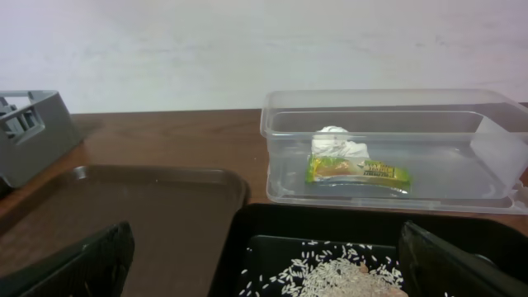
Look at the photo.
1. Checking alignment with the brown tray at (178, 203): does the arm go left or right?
left
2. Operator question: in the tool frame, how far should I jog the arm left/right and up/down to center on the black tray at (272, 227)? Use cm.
Aligning the claw with the black tray at (272, 227) in gripper coordinates takes 1.1 centimeters to the right and 13.4 centimeters down.
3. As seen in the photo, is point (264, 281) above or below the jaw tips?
Point (264, 281) appears below the jaw tips in the photo.
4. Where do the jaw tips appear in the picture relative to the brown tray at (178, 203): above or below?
In the picture, the jaw tips are below the brown tray at (178, 203).
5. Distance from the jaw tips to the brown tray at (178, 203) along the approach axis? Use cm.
Still 22.2 centimeters.
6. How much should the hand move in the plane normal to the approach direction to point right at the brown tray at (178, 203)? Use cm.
Shift 11.3 centimeters to the left and 14.6 centimeters down.
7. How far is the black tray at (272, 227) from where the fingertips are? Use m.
I estimate 0.211 meters.
